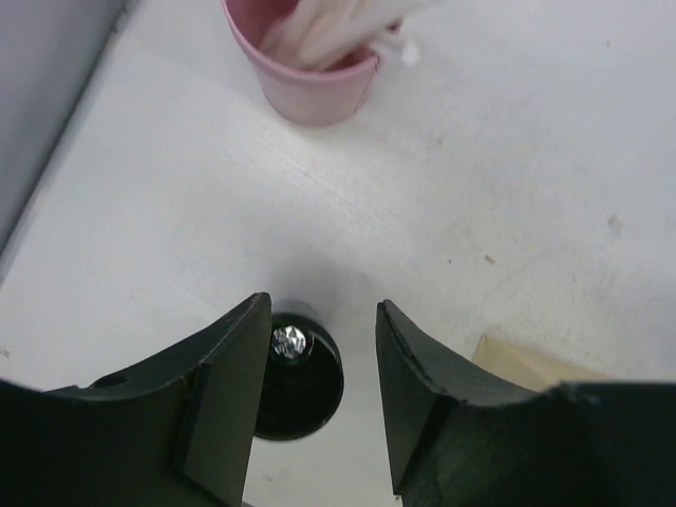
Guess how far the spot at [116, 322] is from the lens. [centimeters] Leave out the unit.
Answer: 40.1
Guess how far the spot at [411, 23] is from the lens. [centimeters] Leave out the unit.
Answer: 37.6
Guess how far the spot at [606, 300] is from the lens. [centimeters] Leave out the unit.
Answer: 41.8
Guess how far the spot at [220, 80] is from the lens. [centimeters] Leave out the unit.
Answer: 37.6
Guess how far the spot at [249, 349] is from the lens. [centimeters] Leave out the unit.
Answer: 11.7
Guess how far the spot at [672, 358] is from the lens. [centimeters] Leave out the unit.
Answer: 43.0
